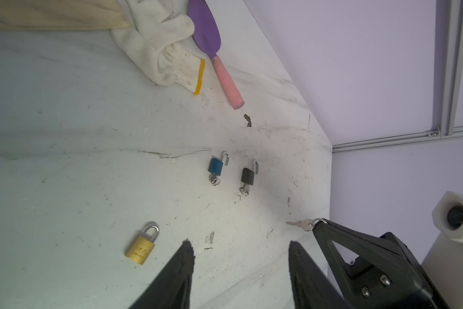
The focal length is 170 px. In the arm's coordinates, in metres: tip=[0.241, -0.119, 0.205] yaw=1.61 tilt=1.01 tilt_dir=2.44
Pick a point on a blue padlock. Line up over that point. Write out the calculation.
Blue padlock: pixel (216, 165)
Going straight down, the gripper lands at: (129, 219)
Offset right in the picture ≈ 0.123 m
Offset up in the picture ≈ 0.075 m
Picture right, in the arm's axes = (cos(yaw), sin(yaw)) = (cos(1.61), sin(1.61)) = (-0.039, 0.999)
Picture up, in the arm's axes = (-sin(yaw), cos(yaw)) = (-0.999, -0.039)
Move = offset right * picture right + offset up * picture up = 0.123 * (-0.039, 0.999) + 0.075 * (-0.999, -0.039) = (-0.080, 0.120) m
Target = tip + move = (0.241, -0.119) + (-0.080, 0.120) = (0.161, 0.001) m
Length of the move = sqrt((-0.080)^2 + 0.120^2) = 0.144 m
Lined up already (within 0.02 m)? 0.144 >= 0.02, so no
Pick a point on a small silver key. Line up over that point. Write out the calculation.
Small silver key: pixel (303, 223)
Going straight down, the gripper lands at: (129, 219)
Offset right in the picture ≈ 0.127 m
Offset up in the picture ≈ -0.003 m
Picture right, in the arm's axes = (cos(yaw), sin(yaw)) = (cos(1.61), sin(1.61)) = (-0.039, 0.999)
Picture up, in the arm's axes = (-sin(yaw), cos(yaw)) = (-0.999, -0.039)
Move = offset right * picture right + offset up * picture up = 0.127 * (-0.039, 0.999) + (-0.003) * (-0.999, -0.039) = (-0.002, 0.127) m
Target = tip + move = (0.241, -0.119) + (-0.002, 0.127) = (0.239, 0.008) m
Length of the move = sqrt((-0.002)^2 + 0.127^2) = 0.127 m
Lined up already (within 0.02 m)? 0.127 >= 0.02, so no
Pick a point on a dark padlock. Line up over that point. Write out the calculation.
Dark padlock: pixel (248, 173)
Going straight down, the gripper lands at: (129, 219)
Offset right in the picture ≈ 0.214 m
Offset up in the picture ≈ 0.067 m
Picture right, in the arm's axes = (cos(yaw), sin(yaw)) = (cos(1.61), sin(1.61)) = (-0.039, 0.999)
Picture up, in the arm's axes = (-sin(yaw), cos(yaw)) = (-0.999, -0.039)
Move = offset right * picture right + offset up * picture up = 0.214 * (-0.039, 0.999) + 0.067 * (-0.999, -0.039) = (-0.075, 0.211) m
Target = tip + move = (0.241, -0.119) + (-0.075, 0.211) = (0.166, 0.092) m
Length of the move = sqrt((-0.075)^2 + 0.211^2) = 0.224 m
Lined up already (within 0.02 m)? 0.224 >= 0.02, so no
